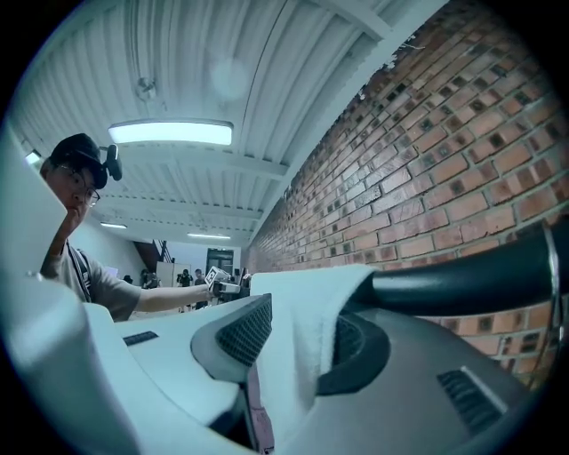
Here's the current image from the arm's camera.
What distance is point (x=239, y=315) from the camera at? Use inches. Answer in JSON.
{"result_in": 2.8}

Quick one: depth of point (x=364, y=235)? Use inches. Answer in JSON.
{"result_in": 20.2}

Please tell me the depth of point (x=236, y=192) as seen from the camera. Use inches. Answer in JSON.
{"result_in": 89.5}

Camera-to-point (x=213, y=233) range? Use inches. Answer in JSON.
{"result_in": 151.4}

Verify: point (x=395, y=246) has smaller depth from the camera than point (x=188, y=266). Answer in JSON.
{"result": true}

i need the depth for point (x=326, y=135)
Use inches. Answer in JSON.
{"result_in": 31.9}

Using depth, how far is point (x=364, y=235) from point (x=188, y=266)? Use inches. Answer in JSON.
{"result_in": 280.8}

